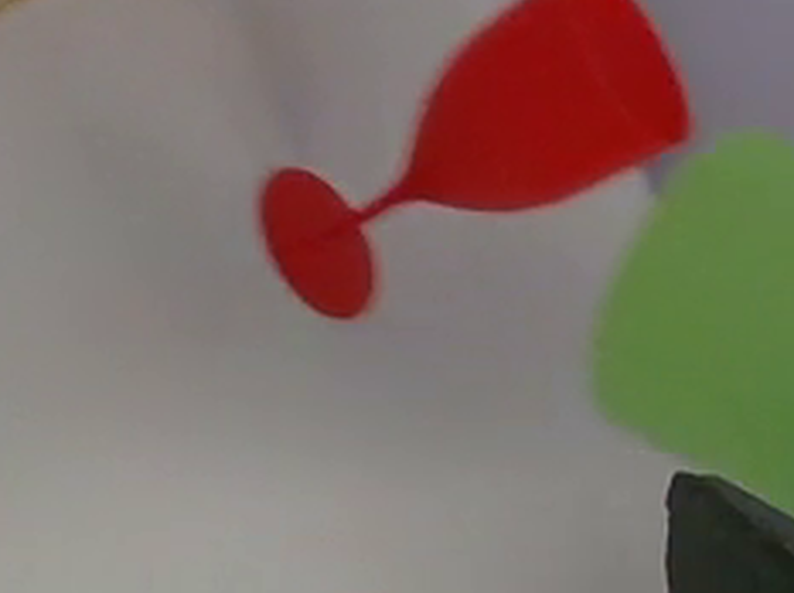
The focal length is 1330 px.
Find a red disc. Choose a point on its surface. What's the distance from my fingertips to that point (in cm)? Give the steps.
Where the fingertips would meet: pixel (269, 512), depth ≈ 14.9 cm
Red disc: pixel (315, 240), depth ≈ 59.8 cm
Forward = object depth - fingertip depth = 59.8 - 14.9 = 44.9 cm
Right of the fingertips ≈ 1.4 cm
Down from the fingertips ≈ -6.6 cm
Straight-line distance = sqrt(forward^2 + right^2 + down^2) = sqrt(44.9^2 + 1.4^2 + (-6.6)^2) = 45.4 cm
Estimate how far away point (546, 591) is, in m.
0.626
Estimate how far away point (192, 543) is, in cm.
47.4
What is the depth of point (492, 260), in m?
0.708
